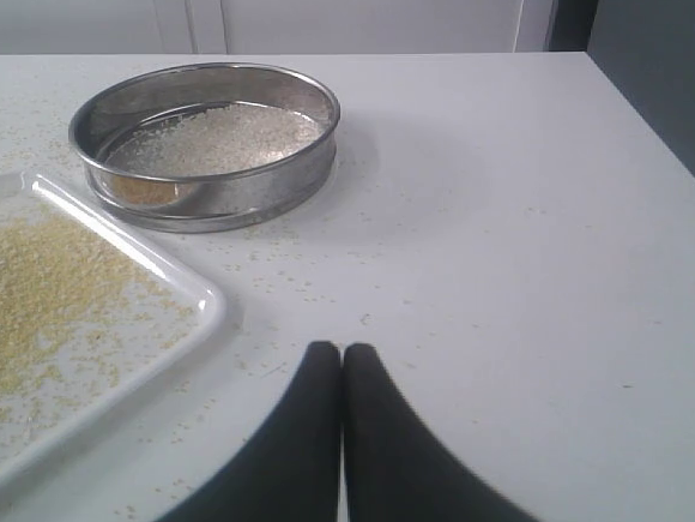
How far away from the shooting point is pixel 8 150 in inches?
19.61

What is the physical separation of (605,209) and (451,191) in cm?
11.0

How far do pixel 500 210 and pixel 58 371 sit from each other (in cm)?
30.3

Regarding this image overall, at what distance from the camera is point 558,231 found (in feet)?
1.349

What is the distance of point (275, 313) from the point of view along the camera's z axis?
0.350 m

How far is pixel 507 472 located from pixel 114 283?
250 millimetres

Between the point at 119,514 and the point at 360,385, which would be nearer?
the point at 360,385

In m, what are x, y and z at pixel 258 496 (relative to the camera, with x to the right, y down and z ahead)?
(-0.010, 0.026, 0.068)

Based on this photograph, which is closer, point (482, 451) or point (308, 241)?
point (482, 451)

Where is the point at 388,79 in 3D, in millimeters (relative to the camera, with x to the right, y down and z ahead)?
(43, -190, 613)

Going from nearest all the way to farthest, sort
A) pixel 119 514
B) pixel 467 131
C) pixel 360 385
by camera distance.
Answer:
pixel 360 385 < pixel 119 514 < pixel 467 131

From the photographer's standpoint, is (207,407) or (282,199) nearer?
(207,407)

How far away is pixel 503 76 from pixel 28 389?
0.521 meters

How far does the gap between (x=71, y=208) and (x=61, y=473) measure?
21.5 centimetres

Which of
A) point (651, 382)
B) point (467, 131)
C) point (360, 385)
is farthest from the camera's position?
point (467, 131)

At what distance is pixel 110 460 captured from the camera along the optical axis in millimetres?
278

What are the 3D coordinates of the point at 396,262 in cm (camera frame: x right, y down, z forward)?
(3.2, 0.1, 38.6)

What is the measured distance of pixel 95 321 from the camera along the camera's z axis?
343 millimetres

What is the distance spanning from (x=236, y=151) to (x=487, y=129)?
223 millimetres

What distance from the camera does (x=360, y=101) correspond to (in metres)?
0.572

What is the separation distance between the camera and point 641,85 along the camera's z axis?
21.64 inches

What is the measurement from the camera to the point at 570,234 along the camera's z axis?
1.341 feet

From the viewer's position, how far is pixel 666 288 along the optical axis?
367 millimetres
